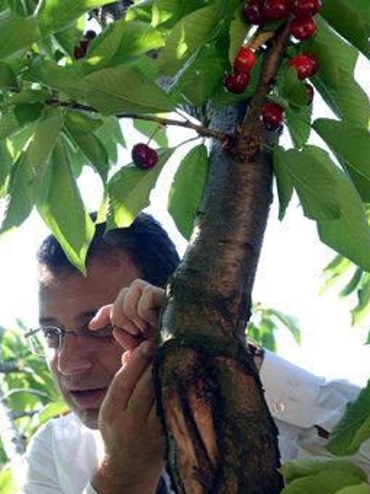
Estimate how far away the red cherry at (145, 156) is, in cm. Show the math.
Edge pixels: (131, 156), (159, 156)
Real span ~ 3.9 cm
Span in pixels = 159 - 131 = 28 px
Focal length ~ 1140 px
Distance = focal length * real span / span in pixels = 1140 * 3.9 / 28 = 158.8 cm
